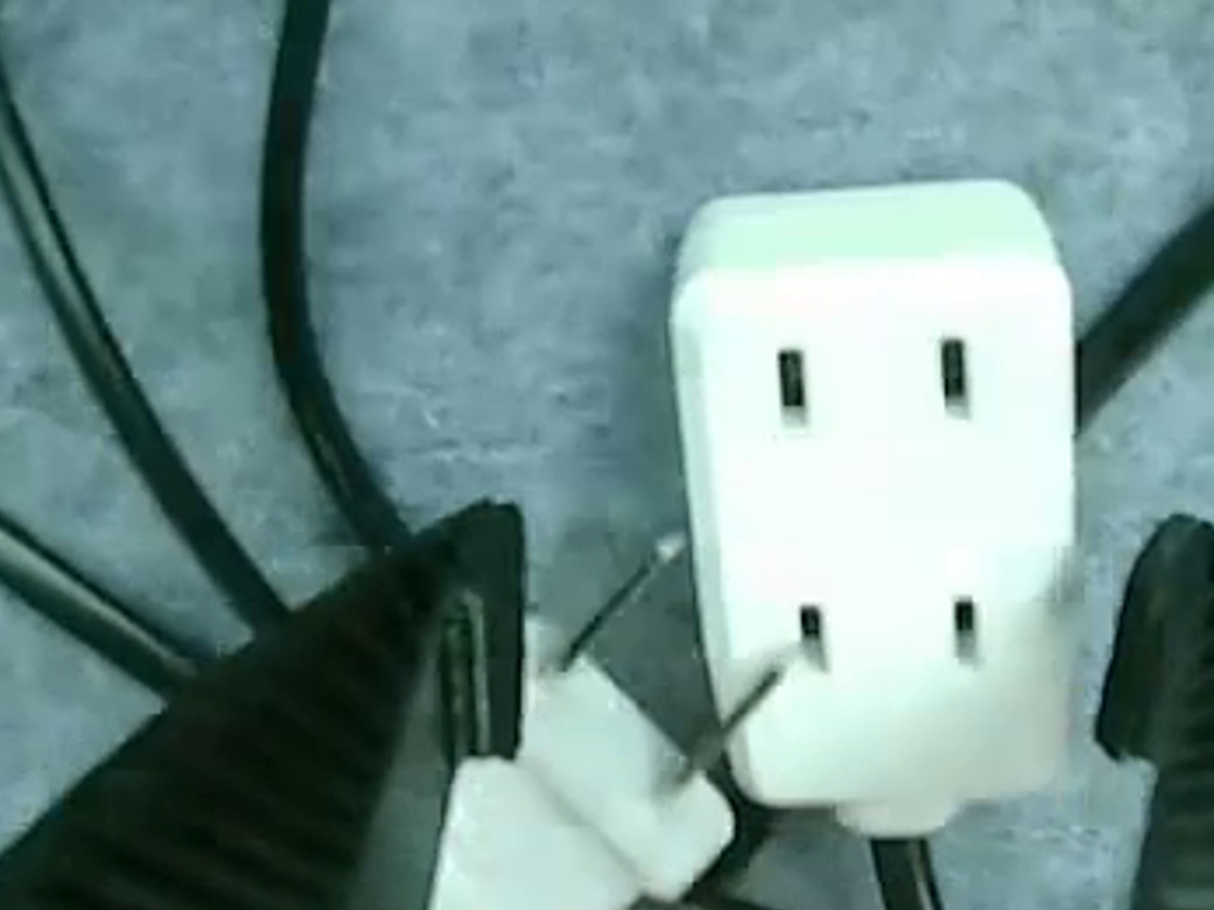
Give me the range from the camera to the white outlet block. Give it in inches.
Around 5.2 inches.
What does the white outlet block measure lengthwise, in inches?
2.3 inches, roughly.
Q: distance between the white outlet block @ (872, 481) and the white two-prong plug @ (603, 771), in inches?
It's about 1.6 inches.
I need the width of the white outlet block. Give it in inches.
Something like 1.3 inches.
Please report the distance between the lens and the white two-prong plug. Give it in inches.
5.8 inches.
